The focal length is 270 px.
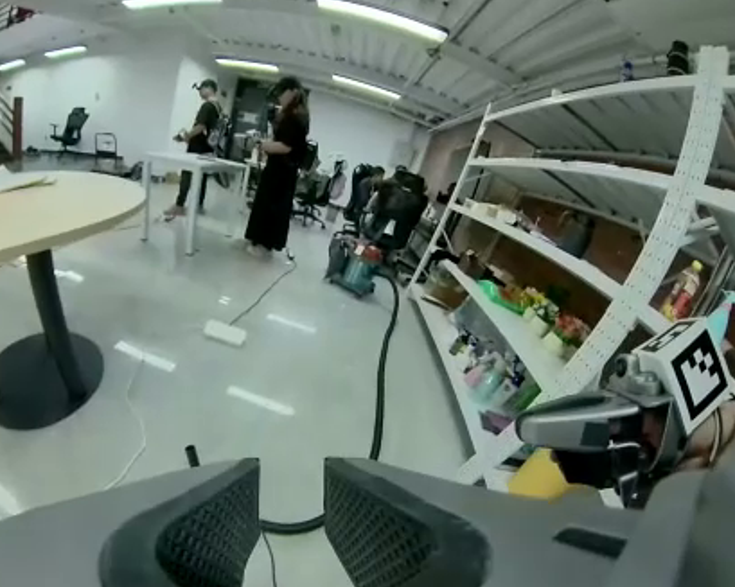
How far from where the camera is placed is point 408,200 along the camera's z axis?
9.898 ft

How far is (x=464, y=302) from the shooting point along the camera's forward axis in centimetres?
245.2

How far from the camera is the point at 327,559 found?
63.4 centimetres

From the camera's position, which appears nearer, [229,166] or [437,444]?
[437,444]

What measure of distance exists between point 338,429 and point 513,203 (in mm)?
2748

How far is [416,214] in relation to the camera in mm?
3140

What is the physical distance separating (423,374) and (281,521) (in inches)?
52.98

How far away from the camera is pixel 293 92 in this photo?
1.802 metres

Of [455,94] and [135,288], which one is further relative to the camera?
[455,94]

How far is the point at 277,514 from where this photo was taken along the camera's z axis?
692 millimetres

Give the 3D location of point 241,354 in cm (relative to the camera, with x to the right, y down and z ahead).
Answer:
(-64.0, 31.3, 127.0)

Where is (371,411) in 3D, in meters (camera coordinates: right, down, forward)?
(0.037, 0.599, 1.323)

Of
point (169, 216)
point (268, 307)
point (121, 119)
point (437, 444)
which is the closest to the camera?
point (437, 444)

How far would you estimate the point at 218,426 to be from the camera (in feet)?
2.842

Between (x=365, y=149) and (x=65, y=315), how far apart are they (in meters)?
6.860

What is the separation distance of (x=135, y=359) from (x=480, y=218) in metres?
2.326

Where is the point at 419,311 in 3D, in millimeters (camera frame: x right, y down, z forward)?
(533, 178, 2844)

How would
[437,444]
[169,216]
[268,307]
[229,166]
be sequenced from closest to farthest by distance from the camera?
[437,444]
[268,307]
[229,166]
[169,216]

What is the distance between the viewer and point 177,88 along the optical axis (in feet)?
11.680

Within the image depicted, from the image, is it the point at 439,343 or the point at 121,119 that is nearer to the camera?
the point at 439,343

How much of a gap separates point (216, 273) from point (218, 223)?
57.30 inches

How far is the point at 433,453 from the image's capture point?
1.258 meters

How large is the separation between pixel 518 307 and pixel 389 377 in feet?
3.022
